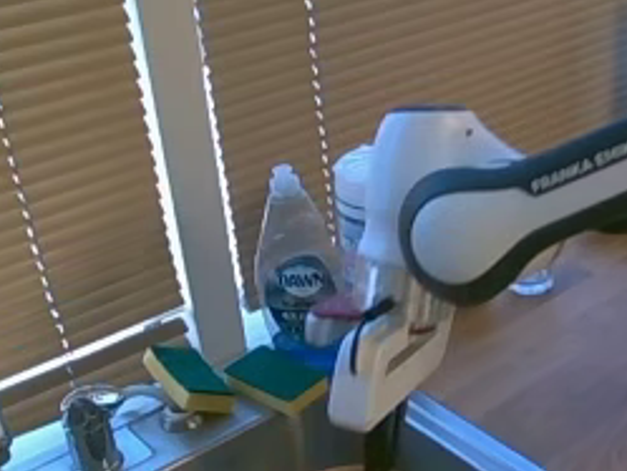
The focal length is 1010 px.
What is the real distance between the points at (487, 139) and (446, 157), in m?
0.037
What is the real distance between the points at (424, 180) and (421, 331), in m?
0.136
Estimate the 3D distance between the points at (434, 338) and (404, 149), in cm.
20.8
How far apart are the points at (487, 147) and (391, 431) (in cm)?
27.1
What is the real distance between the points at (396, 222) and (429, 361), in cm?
17.2
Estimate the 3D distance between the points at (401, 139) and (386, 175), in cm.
3.2
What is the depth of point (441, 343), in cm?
97.1
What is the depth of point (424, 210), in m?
0.730
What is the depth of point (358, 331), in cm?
79.3
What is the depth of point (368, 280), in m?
0.847
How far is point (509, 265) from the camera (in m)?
0.716
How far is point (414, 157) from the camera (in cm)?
81.2
